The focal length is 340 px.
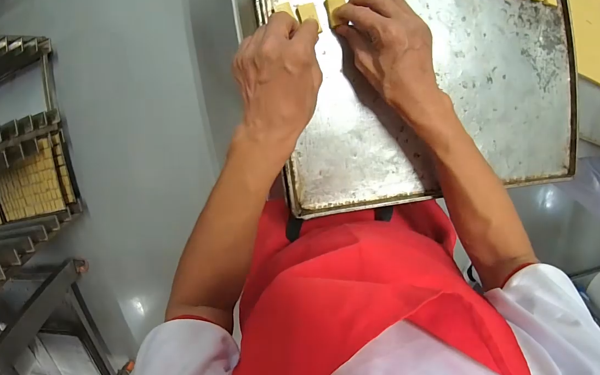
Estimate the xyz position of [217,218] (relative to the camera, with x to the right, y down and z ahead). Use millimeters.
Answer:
(-86, 31, 342)

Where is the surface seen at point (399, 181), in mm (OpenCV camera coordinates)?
(126, -9, 416)

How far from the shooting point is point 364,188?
1.370ft

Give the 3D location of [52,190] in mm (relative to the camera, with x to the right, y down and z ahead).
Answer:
(-962, -20, 1058)

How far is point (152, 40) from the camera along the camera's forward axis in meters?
1.16

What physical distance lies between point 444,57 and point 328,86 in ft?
0.52

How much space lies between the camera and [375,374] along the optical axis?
7.93 inches

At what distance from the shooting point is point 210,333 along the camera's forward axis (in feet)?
0.91

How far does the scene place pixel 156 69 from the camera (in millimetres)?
1206

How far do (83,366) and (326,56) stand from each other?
1837 mm

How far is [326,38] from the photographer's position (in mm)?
366

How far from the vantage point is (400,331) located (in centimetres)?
24.8

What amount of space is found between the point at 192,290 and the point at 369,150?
0.26 metres

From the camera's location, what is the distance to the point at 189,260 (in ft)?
1.13

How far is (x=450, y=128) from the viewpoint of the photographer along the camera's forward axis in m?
0.33

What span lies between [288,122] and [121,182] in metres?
1.26
